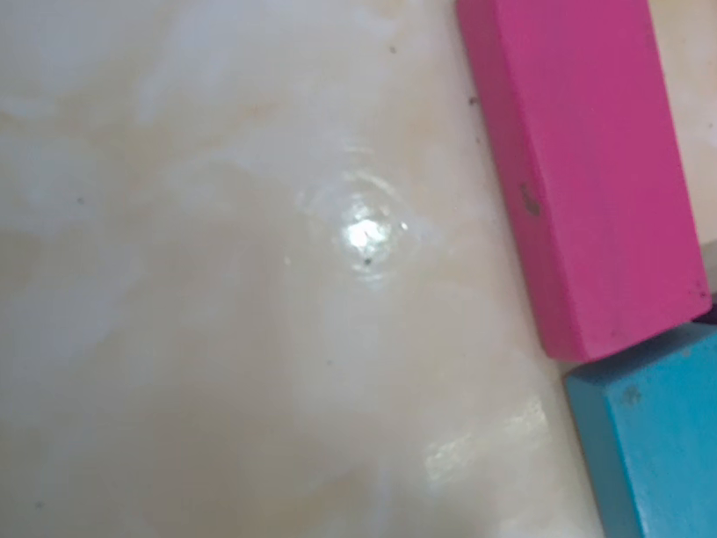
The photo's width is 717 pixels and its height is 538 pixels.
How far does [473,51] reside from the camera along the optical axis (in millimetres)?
98

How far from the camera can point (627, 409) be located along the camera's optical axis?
0.286ft

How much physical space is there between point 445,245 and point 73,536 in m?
0.064

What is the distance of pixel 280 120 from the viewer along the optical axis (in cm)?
9.7

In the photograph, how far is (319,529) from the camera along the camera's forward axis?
9.7 centimetres

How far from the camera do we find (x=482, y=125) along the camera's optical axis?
102 millimetres

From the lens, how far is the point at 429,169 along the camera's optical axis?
100mm

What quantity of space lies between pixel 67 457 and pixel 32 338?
0.61 inches

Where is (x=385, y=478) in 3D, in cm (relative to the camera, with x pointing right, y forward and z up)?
(0.5, 9.9, -3.2)

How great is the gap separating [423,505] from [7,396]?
0.191 ft

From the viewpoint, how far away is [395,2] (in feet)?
0.328

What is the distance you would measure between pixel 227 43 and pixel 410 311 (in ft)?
0.148

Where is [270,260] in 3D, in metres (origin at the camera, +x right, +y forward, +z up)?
(-0.012, 0.097, 0.001)

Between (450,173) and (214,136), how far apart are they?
0.115 feet

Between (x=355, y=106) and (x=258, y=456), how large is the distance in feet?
0.172

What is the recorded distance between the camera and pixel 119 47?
9.5cm

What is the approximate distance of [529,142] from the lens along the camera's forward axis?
88 millimetres

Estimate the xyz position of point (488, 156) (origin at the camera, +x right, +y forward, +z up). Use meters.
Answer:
(0.023, 0.102, 0.018)
